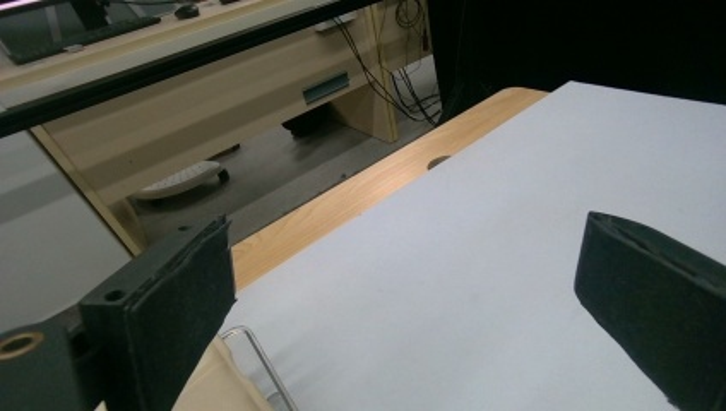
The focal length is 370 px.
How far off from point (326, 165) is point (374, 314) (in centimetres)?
150.5

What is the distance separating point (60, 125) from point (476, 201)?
1.20 meters

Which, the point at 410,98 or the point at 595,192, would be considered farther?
the point at 410,98

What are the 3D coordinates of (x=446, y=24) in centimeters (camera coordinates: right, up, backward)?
(29.6, 65.3, -133.9)

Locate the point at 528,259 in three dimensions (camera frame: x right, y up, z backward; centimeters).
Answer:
(13.6, -4.5, -30.8)

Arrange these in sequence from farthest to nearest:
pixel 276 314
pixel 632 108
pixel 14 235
1. pixel 14 235
2. pixel 632 108
3. pixel 276 314

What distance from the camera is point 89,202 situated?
116.1 cm

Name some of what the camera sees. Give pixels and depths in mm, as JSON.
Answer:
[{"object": "beige case", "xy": [225, 387], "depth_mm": 201}]

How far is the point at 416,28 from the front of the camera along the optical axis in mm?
1626

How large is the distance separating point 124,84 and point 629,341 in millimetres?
1013

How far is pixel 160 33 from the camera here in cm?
112.9

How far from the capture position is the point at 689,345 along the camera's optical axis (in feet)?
0.21

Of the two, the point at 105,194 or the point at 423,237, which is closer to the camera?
the point at 423,237

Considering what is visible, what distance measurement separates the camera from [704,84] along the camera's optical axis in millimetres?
1011

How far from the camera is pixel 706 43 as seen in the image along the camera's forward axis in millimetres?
971

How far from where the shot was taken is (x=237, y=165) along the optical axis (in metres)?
1.94

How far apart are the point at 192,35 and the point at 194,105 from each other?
8.78 inches

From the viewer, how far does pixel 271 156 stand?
1.95 metres
